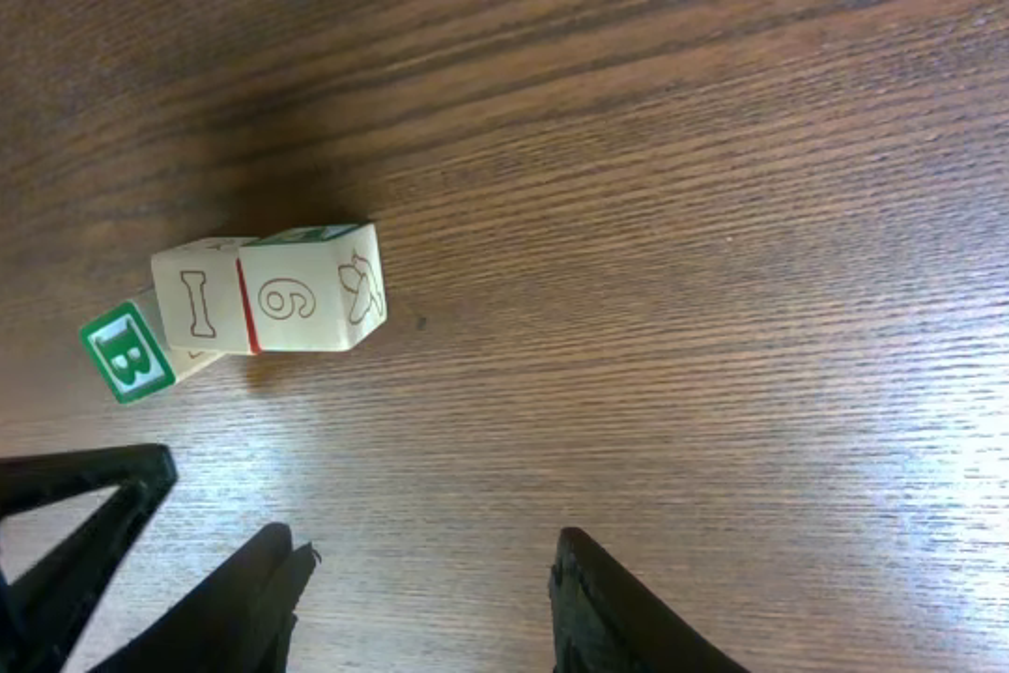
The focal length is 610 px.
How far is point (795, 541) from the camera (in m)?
0.172
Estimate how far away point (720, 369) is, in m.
0.163
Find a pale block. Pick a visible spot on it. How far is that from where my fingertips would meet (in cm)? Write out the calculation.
Where the fingertips would meet: pixel (419, 557), depth ≈ 9.5 cm
Pale block: pixel (311, 268), depth ≈ 15.9 cm
Ahead = object depth - fingertip depth = 15.9 - 9.5 = 6.4 cm
Right of the fingertips ≈ -2.9 cm
Down from the fingertips ≈ -5.2 cm
Total distance = sqrt(ahead^2 + right^2 + down^2) = sqrt(6.4^2 + (-2.9)^2 + (-5.2)^2) = 8.7 cm
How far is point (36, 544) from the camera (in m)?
0.302
